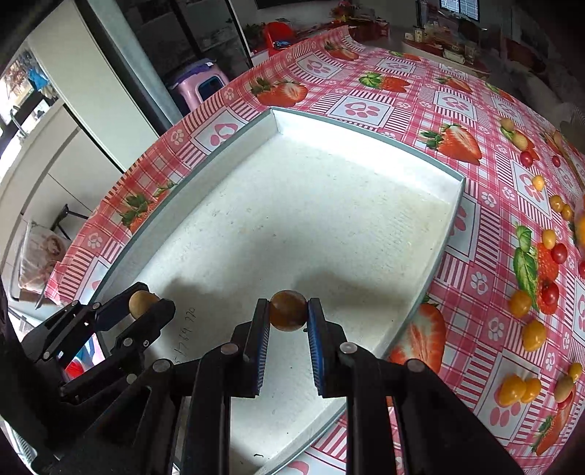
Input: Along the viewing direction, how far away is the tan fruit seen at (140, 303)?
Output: Its depth is about 0.137 m.
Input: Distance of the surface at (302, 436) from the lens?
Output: Its depth is about 0.108 m.
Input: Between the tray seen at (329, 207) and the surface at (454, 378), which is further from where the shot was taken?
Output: The tray seen at (329, 207), it's more distant.
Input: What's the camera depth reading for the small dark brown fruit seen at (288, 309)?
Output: That's 0.112 m.
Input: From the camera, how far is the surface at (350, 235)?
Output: 0.163 m from the camera.
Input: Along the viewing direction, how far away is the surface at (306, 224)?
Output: Approximately 0.175 m.
